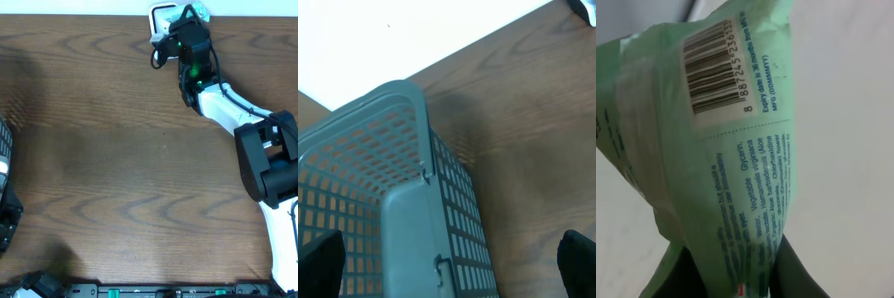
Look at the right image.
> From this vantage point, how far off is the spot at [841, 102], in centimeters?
around 16.8cm
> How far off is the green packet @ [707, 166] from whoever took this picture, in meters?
around 0.060m
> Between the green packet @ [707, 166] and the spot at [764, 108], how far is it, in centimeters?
around 1.8cm
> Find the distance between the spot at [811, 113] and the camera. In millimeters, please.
around 172mm
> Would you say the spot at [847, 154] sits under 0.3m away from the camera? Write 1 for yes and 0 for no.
1
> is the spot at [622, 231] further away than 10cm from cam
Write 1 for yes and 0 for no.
1
